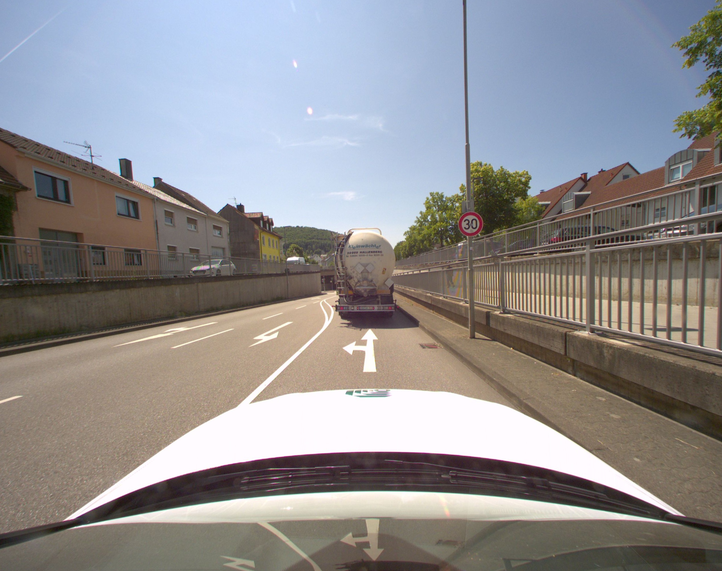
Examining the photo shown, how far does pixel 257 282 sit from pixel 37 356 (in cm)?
1770

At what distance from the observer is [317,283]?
169 feet

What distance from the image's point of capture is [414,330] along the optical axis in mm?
9314

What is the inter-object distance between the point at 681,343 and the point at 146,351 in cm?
935

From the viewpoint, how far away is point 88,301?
31.7 ft

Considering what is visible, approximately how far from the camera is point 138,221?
67.7 ft

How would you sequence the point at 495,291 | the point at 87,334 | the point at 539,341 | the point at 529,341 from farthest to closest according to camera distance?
the point at 87,334, the point at 495,291, the point at 529,341, the point at 539,341

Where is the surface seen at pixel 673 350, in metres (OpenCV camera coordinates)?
(3.19, 0.65, 2.77)

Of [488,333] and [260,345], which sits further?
[260,345]

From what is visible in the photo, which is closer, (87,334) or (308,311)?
(87,334)

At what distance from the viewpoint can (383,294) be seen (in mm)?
11184

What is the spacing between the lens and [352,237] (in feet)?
35.7

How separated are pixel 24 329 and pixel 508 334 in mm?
12775

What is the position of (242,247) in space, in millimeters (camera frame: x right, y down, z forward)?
(-19415, -6208, 45529)

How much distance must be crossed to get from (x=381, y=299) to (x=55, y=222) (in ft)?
59.6

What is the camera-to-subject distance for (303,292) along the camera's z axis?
40664mm

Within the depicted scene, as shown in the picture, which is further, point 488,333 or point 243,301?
point 243,301

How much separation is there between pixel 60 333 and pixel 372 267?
1023 cm

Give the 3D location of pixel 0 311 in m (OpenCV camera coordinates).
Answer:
(-9.50, 0.68, 7.38)

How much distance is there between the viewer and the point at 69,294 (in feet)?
29.8

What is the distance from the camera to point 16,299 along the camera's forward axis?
25.3 feet

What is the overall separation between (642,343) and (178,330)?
12.1 meters

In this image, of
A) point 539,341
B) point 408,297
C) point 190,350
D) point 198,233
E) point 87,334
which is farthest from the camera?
point 198,233
